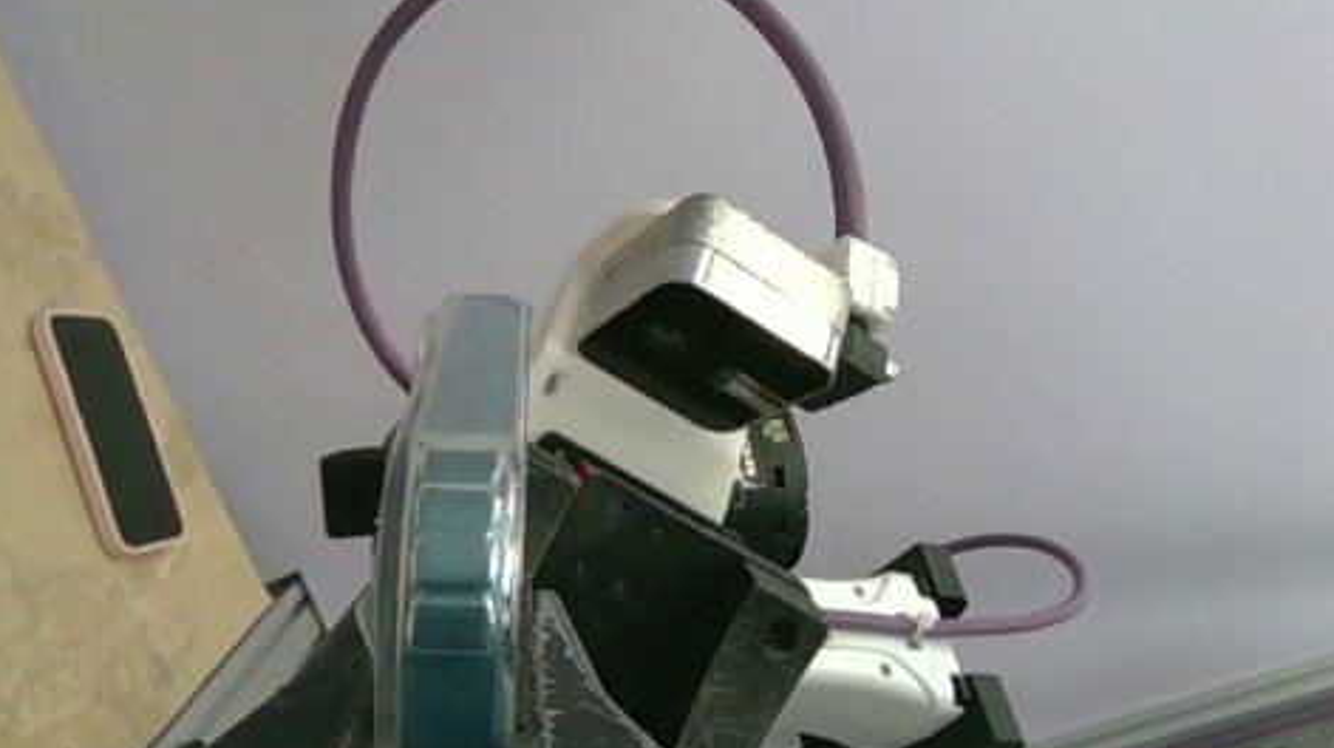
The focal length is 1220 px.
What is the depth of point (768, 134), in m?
0.746
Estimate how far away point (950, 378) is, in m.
0.768
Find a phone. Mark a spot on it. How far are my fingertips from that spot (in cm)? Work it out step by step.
Where the fingertips would meet: at (462, 608), depth ~ 14.8 cm
Phone: at (89, 369), depth ~ 72.7 cm
Ahead = object depth - fingertip depth = 72.7 - 14.8 = 57.9 cm
Right of the fingertips ~ -25.5 cm
Down from the fingertips ~ -4.7 cm
Straight-line distance = sqrt(ahead**2 + right**2 + down**2) = sqrt(57.9**2 + (-25.5)**2 + (-4.7)**2) = 63.4 cm
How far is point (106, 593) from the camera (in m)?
0.679
